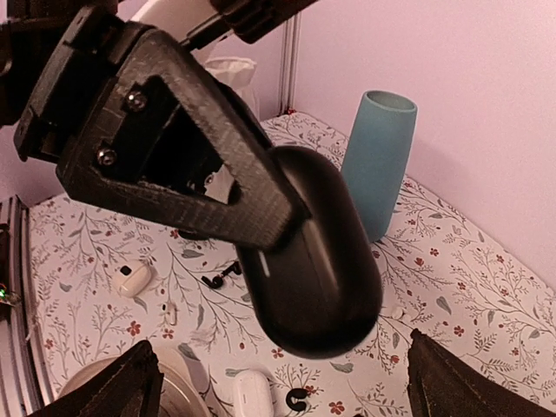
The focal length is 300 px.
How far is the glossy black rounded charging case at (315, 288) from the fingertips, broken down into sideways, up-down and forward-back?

right by 0.8cm, up by 3.7cm and back by 0.5cm

